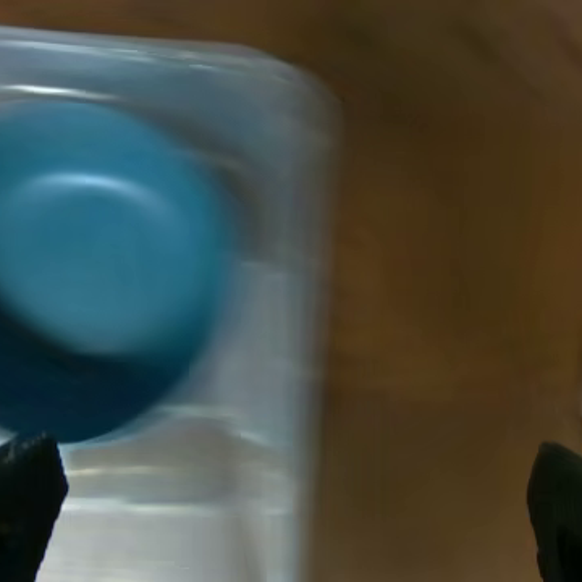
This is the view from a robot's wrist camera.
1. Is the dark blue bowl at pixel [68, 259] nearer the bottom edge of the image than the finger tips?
No.
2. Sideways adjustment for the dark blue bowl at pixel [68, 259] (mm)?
About 135 mm left, I think.
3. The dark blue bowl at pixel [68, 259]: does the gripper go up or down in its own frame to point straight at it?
Move down.
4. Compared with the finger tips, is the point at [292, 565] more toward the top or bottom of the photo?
The point at [292, 565] is closer to the bottom edge than the finger tips.
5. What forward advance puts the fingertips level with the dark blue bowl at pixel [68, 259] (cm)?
22.5 cm from the fingertips.
